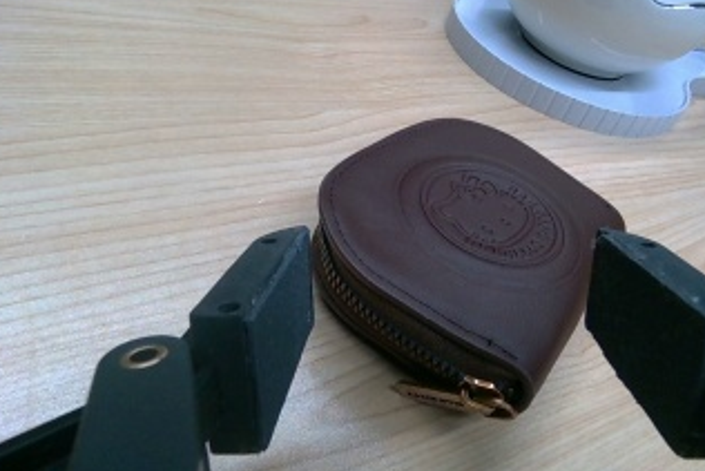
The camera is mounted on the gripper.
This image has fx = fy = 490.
Prompt: How wide does the brown leather zip pouch measure? Give it in inches. Tell me briefly.
Response: Something like 3.2 in.

